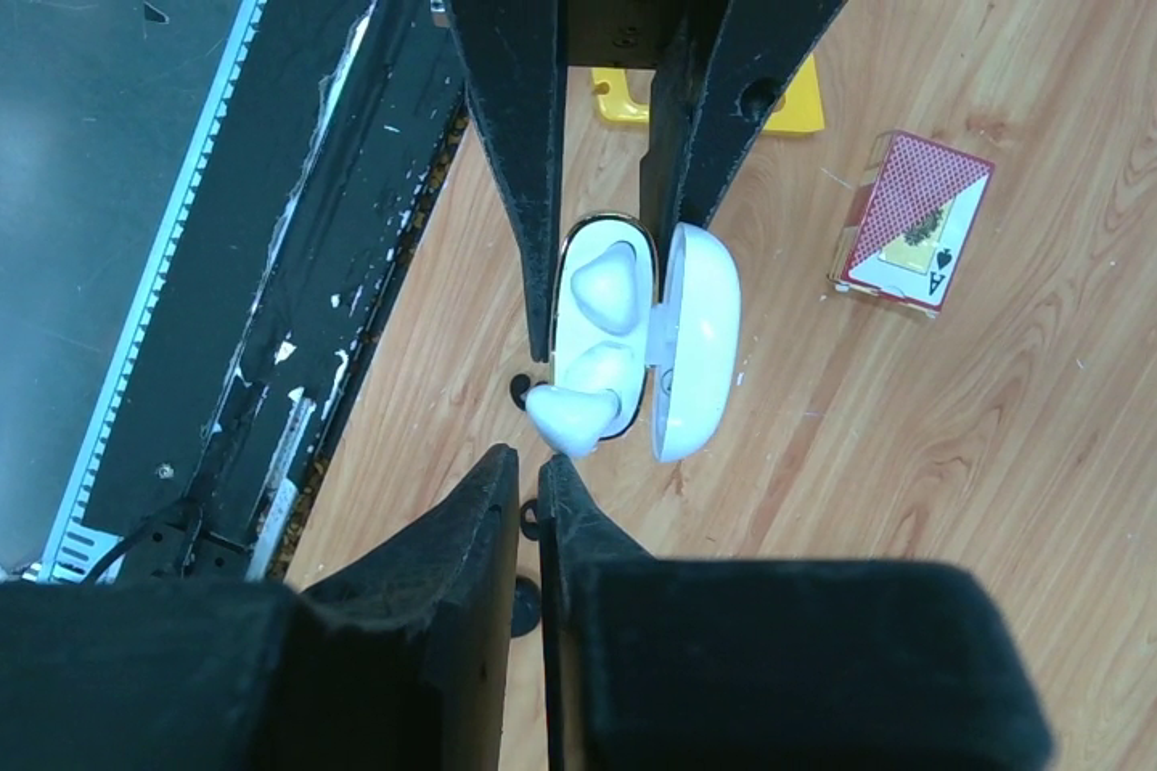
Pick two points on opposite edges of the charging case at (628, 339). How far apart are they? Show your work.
Actual size ≈ 4.1 cm
Opposite edges: (554, 321), (734, 366)
Size in pixels = √((734 − 554)² + (366 − 321)²) = 186 px
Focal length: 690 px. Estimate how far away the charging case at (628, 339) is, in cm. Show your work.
Distance = focal length × actual size ÷ size in pixels = 690 × 4.1 ÷ 186 = 15.2 cm
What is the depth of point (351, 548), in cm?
43.5
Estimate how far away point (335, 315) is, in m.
0.412
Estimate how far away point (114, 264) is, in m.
0.400
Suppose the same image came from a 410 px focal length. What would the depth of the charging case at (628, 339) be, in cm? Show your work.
Distance = focal length × actual size ÷ size in pixels = 410 × 4.1 ÷ 186 = 9.0 cm
